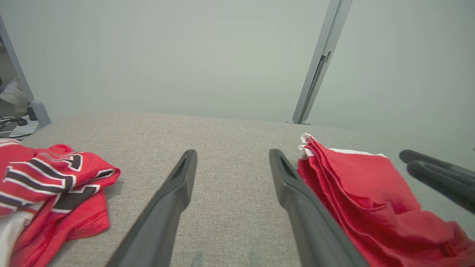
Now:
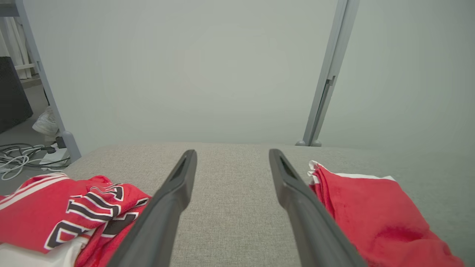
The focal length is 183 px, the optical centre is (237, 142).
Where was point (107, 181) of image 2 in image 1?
[70, 150]
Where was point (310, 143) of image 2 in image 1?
[300, 121]
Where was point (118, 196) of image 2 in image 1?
[75, 166]
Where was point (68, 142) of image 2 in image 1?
[38, 113]
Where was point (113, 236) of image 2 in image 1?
[68, 211]
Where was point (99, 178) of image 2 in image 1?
[60, 148]
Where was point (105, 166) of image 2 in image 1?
[71, 135]
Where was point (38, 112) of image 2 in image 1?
[7, 80]
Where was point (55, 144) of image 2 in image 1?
[27, 116]
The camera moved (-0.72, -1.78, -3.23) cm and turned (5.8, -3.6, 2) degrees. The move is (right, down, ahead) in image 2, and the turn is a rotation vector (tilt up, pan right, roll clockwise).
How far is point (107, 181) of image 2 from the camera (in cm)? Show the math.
Match in image 1: (70, 150)
Lens distortion: too large to triangulate
Depth by eye: about 28.4 cm
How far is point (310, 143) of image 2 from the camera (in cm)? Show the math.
Match in image 1: (300, 121)
Lens distortion: small
Corrected for the turn = (300, 121) rotated by (-5.8, 3.6, -2) degrees = (312, 137)
Parallax in y = 137 - 143 = -6 px, too small to triangulate
Depth by eye: about 77.7 cm
